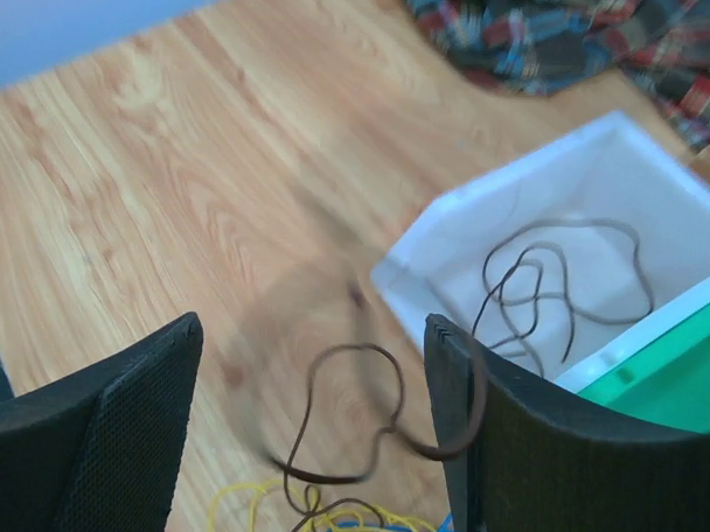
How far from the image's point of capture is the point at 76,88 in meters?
0.427

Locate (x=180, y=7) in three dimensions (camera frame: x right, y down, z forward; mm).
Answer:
(-182, -270, 511)

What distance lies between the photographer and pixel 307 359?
31.4 centimetres

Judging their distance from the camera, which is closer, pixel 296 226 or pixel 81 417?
pixel 81 417

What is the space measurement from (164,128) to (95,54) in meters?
0.125

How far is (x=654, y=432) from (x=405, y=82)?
42.0cm

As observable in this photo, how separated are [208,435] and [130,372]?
214mm

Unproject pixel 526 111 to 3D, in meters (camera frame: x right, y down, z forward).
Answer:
(0.144, -0.131, 0.427)

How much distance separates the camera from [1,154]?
38.8 centimetres

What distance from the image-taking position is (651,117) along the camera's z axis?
0.428m

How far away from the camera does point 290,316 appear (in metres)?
0.329

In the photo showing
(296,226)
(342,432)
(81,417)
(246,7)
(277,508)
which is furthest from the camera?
(246,7)

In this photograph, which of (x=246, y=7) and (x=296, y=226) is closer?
(x=296, y=226)

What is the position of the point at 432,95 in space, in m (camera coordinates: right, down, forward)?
(0.067, -0.148, 0.434)

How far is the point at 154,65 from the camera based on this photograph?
1.457 ft

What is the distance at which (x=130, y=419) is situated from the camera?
0.094 meters

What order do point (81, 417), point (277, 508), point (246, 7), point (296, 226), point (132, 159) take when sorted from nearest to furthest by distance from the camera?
1. point (81, 417)
2. point (277, 508)
3. point (296, 226)
4. point (132, 159)
5. point (246, 7)

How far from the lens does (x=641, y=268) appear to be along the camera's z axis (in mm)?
345

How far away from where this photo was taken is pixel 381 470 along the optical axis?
0.284 m

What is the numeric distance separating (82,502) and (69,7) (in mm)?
524

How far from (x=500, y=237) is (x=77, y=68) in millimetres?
398

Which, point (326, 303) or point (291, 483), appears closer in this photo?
point (291, 483)

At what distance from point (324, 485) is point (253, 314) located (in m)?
0.114
